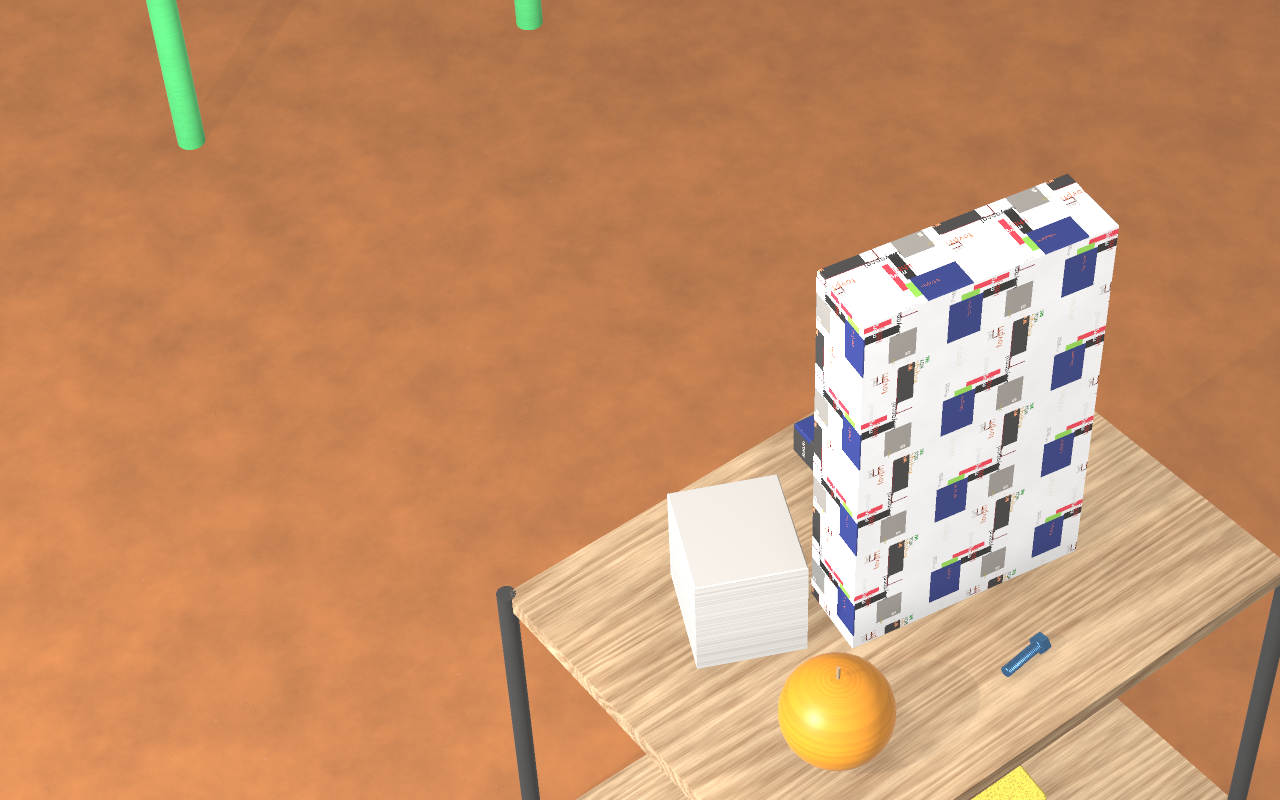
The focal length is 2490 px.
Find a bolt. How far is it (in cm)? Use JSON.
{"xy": [1027, 653], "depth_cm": 163.5}
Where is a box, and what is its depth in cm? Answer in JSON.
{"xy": [956, 405], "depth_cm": 153.3}
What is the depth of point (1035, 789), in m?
1.866
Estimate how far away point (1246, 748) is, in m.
1.830
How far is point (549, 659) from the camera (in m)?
2.029
